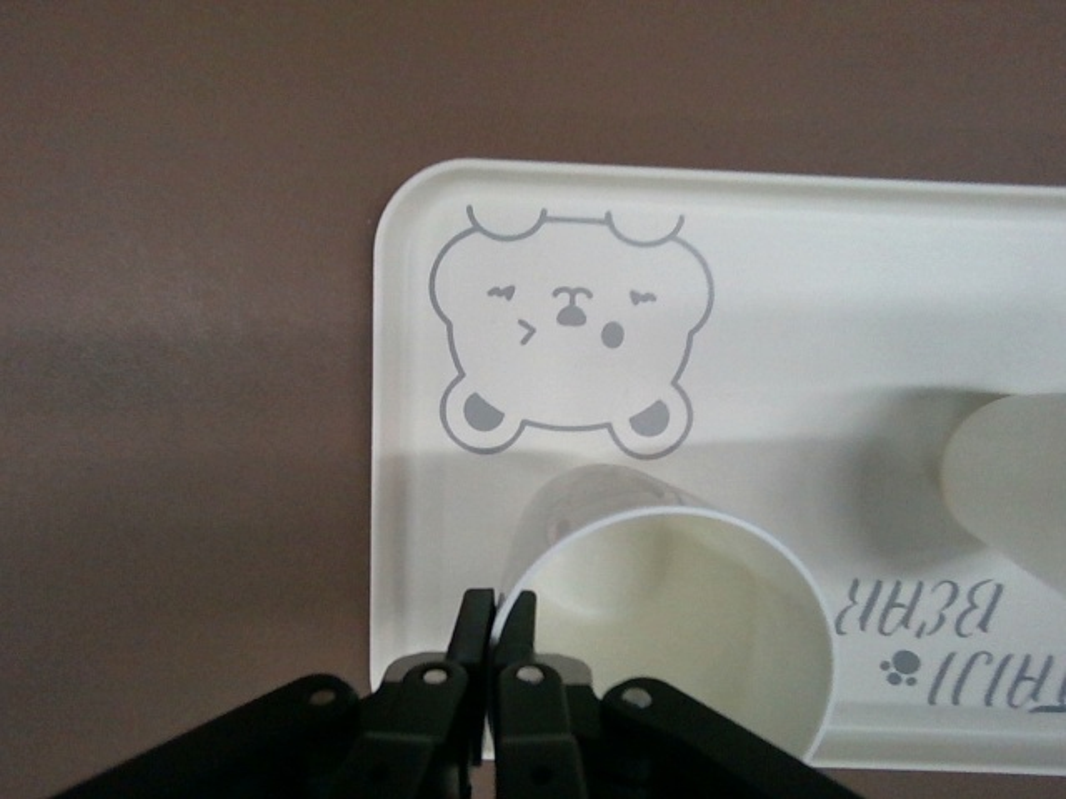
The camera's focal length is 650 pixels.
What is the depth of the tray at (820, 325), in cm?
24.6
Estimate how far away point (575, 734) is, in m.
0.106
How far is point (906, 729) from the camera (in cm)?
25.8
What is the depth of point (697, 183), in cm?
23.0
